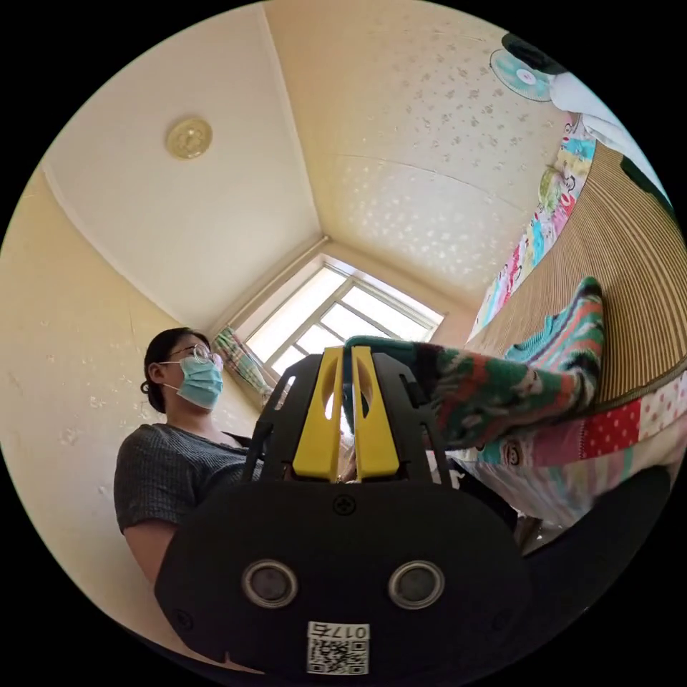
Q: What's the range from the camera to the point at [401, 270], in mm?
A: 2459mm
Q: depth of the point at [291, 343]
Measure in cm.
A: 261.1cm
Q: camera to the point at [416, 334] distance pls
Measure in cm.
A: 235.7cm
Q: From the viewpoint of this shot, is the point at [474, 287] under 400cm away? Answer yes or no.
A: yes
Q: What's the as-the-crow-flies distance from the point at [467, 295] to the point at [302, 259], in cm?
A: 235.0cm
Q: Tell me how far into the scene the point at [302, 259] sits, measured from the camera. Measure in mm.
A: 2846mm
